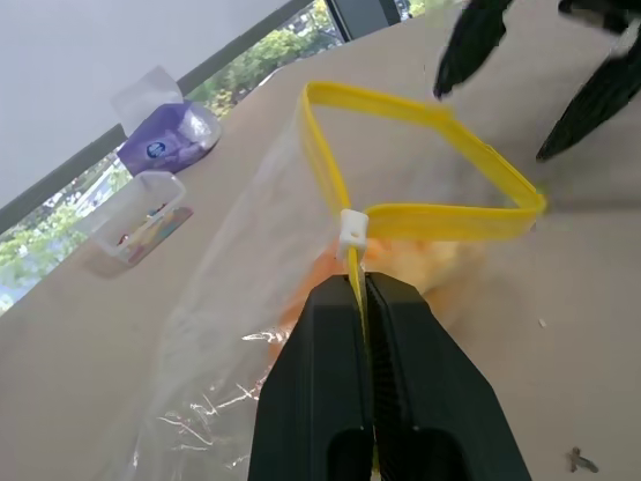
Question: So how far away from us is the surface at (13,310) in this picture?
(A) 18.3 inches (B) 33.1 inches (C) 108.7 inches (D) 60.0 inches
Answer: (A) 18.3 inches

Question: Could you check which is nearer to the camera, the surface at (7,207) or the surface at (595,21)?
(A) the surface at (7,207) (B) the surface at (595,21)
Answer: (B) the surface at (595,21)

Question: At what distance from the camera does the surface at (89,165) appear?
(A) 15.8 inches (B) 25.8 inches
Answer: (B) 25.8 inches

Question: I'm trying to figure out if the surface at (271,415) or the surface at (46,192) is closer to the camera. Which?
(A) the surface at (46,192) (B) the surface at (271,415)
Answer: (B) the surface at (271,415)

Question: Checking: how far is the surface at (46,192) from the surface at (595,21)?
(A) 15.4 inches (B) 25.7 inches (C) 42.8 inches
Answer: (B) 25.7 inches

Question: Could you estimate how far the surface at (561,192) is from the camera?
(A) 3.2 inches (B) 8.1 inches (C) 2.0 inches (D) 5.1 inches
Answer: (B) 8.1 inches

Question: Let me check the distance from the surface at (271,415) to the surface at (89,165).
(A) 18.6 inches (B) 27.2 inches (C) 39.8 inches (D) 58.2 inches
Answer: (B) 27.2 inches

